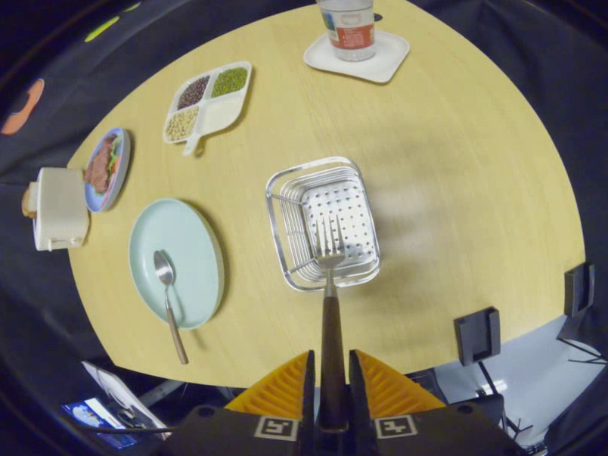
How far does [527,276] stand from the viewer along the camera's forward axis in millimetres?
195

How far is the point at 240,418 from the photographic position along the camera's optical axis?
5.7 cm

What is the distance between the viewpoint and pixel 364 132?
0.264 meters

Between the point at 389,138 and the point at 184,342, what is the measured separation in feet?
1.541

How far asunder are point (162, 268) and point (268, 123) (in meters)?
0.289

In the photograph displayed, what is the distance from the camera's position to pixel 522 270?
0.198 metres

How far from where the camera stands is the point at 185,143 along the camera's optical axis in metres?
0.343

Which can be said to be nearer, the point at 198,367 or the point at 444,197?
the point at 444,197

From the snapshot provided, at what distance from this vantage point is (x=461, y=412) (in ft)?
0.157

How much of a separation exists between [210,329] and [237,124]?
1.138 ft

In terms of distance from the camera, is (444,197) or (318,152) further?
(318,152)

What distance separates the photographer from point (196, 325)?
0.301 metres

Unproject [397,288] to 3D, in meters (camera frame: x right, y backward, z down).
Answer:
(0.102, -0.246, 0.076)

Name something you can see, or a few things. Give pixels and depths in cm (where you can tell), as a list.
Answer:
- spoon (169, 295): 33.6 cm
- fork (330, 302)
- pale plate (187, 234): 32.2 cm
- wire cutlery holder (322, 223)

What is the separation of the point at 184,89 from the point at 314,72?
24.6cm

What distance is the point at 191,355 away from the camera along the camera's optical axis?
337 millimetres

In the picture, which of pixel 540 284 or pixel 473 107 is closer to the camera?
pixel 540 284

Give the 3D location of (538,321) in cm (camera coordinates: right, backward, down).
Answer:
(30.5, -18.1, 13.7)
